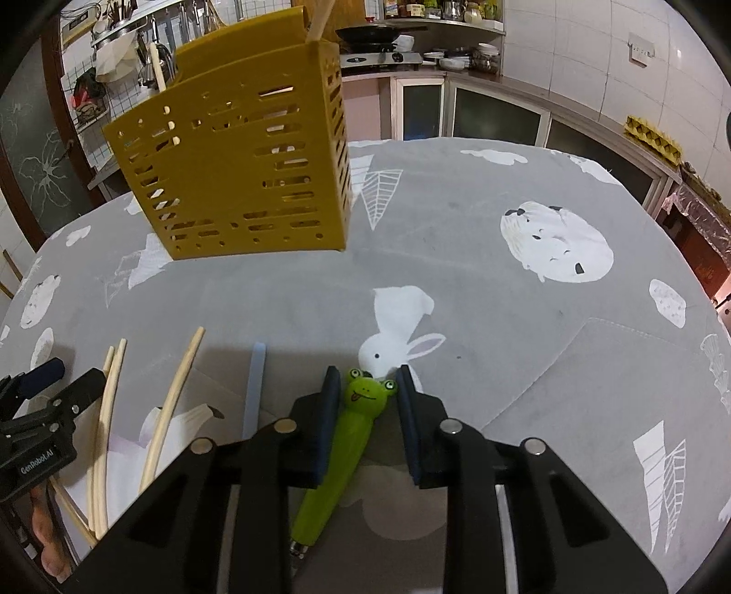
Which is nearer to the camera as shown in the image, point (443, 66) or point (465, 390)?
point (465, 390)

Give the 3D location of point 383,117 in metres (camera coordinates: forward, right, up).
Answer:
(1.059, 0.074, 0.809)

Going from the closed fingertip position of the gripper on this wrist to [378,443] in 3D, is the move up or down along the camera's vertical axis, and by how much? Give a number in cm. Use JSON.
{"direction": "down", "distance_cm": 2.4}

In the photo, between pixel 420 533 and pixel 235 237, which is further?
pixel 235 237

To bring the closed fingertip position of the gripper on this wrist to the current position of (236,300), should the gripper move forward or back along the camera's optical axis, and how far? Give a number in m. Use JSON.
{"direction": "forward", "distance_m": 0.029}

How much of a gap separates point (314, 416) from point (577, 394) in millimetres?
128

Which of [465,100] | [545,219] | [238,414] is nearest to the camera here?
[238,414]

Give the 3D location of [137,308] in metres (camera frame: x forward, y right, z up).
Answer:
(0.159, -0.170, -0.007)

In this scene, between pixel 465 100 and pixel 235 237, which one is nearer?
pixel 235 237

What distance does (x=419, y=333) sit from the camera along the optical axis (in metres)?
0.138

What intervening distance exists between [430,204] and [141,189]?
21.5 centimetres

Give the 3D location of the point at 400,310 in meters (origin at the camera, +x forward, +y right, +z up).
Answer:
(0.148, 0.018, -0.005)

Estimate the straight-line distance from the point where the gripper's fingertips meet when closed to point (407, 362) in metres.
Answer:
0.020

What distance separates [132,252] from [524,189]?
376 millimetres

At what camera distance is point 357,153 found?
259 mm

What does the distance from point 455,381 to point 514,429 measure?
3.7 centimetres

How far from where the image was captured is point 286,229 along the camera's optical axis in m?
0.171

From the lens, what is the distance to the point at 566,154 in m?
0.285

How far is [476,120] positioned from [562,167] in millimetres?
1062

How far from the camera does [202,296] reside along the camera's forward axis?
6.38 inches

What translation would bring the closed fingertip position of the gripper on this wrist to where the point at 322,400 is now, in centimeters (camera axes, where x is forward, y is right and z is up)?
(-4.2, -1.5, 0.3)

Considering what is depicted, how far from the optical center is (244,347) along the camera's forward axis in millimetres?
138

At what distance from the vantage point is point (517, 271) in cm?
15.9

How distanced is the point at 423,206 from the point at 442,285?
3.05 inches

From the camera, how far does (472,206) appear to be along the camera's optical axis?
0.200 m

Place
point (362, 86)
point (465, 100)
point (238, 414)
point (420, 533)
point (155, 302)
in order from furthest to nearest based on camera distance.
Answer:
1. point (465, 100)
2. point (362, 86)
3. point (155, 302)
4. point (238, 414)
5. point (420, 533)

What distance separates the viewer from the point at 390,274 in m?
0.163
